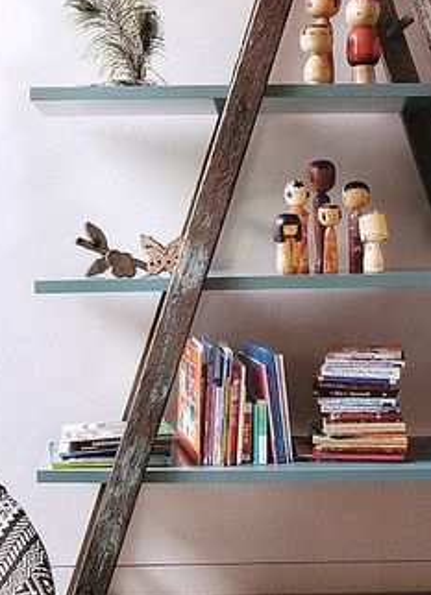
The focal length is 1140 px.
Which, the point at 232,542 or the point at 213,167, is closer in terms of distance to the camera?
the point at 213,167

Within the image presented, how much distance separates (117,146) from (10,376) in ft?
2.36

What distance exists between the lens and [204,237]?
2.71 meters

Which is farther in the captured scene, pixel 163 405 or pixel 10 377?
pixel 10 377

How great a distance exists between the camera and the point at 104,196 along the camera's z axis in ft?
10.5

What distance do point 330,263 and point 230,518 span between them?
0.84 metres

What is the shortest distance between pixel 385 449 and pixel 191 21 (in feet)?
4.25

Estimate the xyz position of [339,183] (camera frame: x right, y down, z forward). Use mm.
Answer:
(351, -323, 3234)

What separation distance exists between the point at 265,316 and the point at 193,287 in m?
0.57

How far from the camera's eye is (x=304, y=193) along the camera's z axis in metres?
2.95

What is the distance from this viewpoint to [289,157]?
3.23 metres

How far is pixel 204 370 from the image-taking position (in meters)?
2.89

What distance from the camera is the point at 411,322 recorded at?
10.7 feet

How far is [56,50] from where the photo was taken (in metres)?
3.16

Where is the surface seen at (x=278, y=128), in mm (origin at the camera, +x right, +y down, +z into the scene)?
(178, -480, 3221)

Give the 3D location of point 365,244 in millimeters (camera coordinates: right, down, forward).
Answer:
(384, -136, 2932)

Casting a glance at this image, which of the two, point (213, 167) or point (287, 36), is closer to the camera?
point (213, 167)

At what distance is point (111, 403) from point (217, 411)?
50 cm

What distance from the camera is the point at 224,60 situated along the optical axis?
126 inches

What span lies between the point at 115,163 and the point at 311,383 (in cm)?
83

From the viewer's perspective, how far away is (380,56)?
3.08 m
